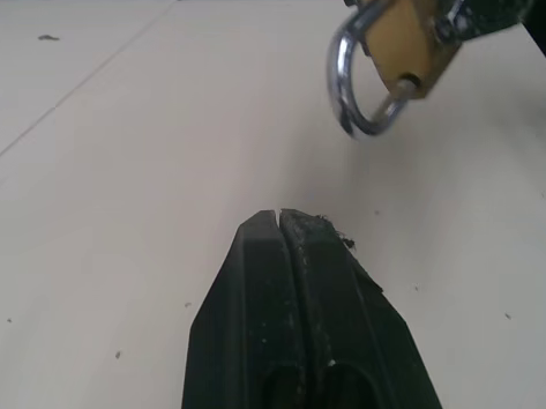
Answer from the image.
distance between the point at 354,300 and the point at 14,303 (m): 0.197
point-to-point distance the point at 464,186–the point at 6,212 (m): 0.267
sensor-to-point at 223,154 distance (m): 0.294
